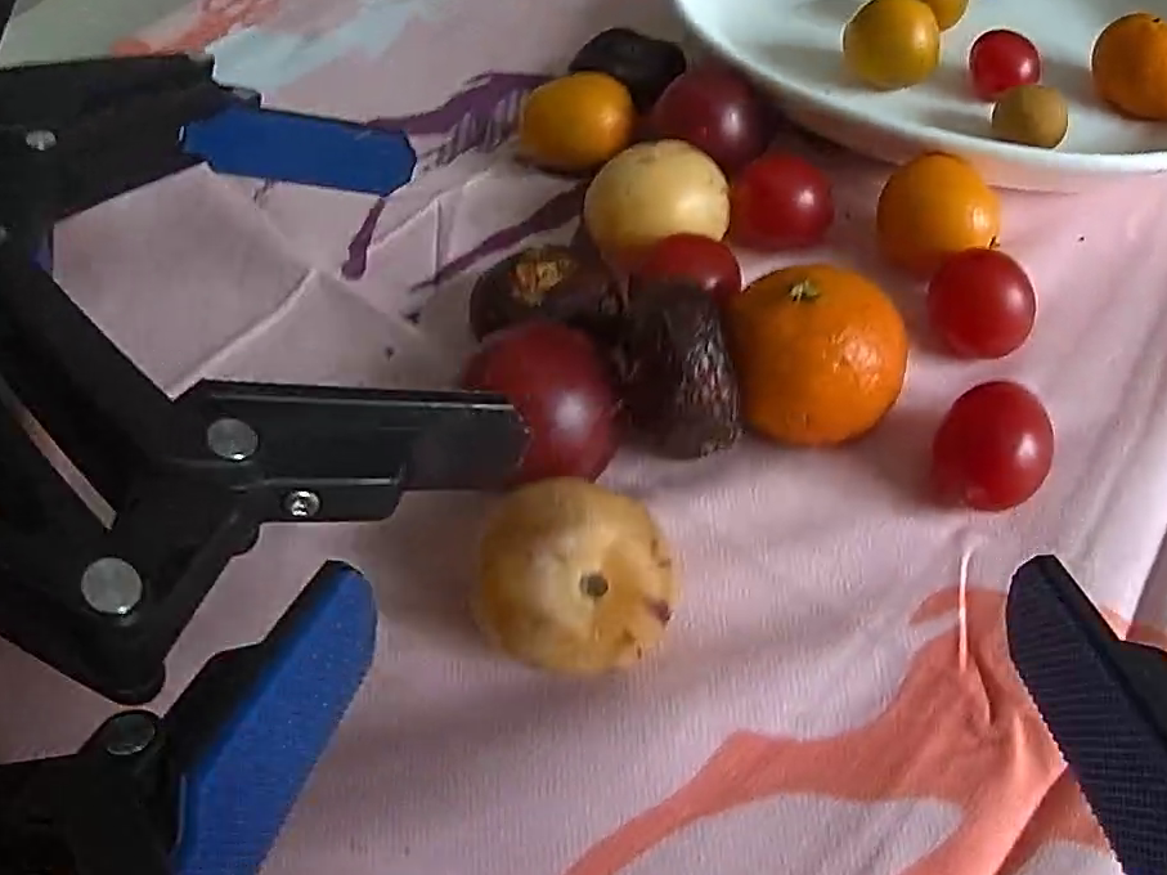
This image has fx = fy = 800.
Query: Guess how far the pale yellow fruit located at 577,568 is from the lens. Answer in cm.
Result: 14.1 cm.
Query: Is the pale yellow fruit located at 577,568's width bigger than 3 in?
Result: Nope.
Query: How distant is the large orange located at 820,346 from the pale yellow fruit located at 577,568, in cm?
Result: 7.2 cm.
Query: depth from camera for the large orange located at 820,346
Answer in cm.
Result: 17.5 cm.
